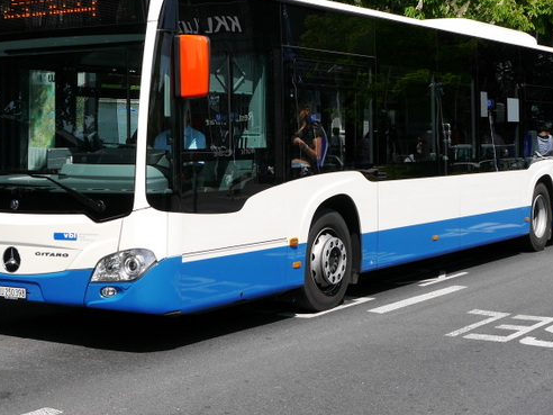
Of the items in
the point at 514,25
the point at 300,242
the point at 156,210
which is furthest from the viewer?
the point at 514,25

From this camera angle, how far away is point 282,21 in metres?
8.68

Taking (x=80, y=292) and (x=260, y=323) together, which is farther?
(x=260, y=323)

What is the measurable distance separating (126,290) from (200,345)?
1.01 m

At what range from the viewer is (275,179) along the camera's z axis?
8.50m

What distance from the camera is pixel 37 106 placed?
7.65 meters

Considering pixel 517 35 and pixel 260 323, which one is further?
pixel 517 35

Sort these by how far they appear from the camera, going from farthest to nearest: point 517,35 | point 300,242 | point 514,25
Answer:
1. point 514,25
2. point 517,35
3. point 300,242

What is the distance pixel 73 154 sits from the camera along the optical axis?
7.49m

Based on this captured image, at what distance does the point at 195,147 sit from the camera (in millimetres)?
7517

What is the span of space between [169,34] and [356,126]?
2.95 meters

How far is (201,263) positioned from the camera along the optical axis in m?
7.65

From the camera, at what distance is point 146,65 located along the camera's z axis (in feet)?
23.5

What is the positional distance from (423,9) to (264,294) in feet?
39.8

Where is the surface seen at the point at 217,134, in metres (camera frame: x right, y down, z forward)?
(-0.45, -0.56, 7.77)

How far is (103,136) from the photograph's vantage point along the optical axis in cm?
738

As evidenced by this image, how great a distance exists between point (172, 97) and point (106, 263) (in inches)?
50.1

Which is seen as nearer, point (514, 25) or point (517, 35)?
point (517, 35)

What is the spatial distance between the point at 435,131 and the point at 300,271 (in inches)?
128

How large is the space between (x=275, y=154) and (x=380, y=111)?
81.9 inches

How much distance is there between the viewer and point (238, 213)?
8024 millimetres

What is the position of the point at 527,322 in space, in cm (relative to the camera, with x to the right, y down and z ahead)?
(220, 100, 907)

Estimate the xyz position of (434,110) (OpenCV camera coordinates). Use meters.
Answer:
(1.75, -1.08, 11.36)
